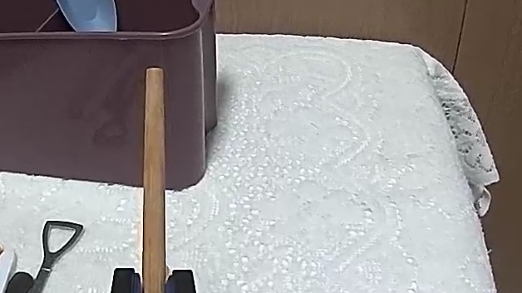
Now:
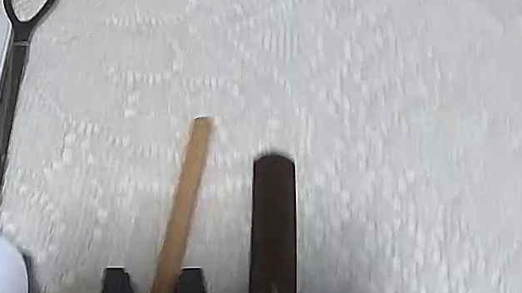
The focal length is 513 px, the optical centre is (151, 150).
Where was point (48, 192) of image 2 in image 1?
out of view
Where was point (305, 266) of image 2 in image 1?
out of view
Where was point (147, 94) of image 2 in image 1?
out of view
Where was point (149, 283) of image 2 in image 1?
out of view
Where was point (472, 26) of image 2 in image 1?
[342, 224]
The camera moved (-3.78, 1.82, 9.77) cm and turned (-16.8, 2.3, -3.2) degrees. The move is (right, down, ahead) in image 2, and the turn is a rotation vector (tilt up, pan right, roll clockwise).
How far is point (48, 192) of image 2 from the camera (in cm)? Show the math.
Match in image 1: out of view, so can't triangulate
Depth ~ 14.8 cm
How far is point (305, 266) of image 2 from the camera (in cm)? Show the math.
Match in image 1: out of view, so can't triangulate
Depth ~ 13.1 cm
